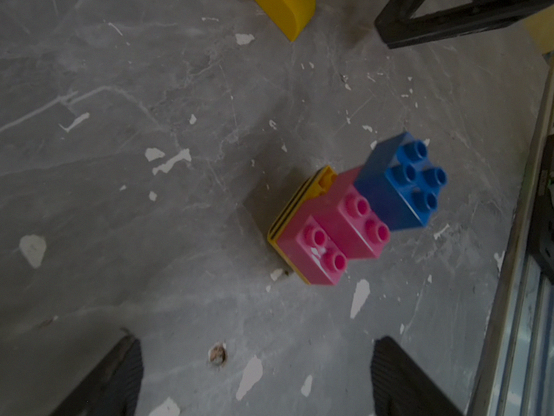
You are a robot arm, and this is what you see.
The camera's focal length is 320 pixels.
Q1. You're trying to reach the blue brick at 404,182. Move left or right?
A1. I'd say right.

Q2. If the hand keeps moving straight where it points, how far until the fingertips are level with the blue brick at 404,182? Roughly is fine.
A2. 6 cm from the fingertips.

